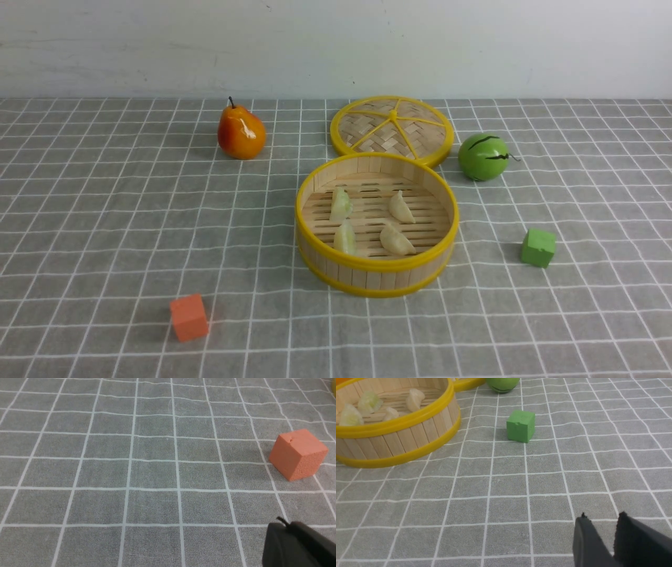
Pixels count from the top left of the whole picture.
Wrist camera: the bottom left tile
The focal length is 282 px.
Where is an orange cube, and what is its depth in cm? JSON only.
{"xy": [297, 454], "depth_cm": 27.3}
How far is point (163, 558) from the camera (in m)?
0.22
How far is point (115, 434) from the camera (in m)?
0.32
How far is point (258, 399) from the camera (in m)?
0.40
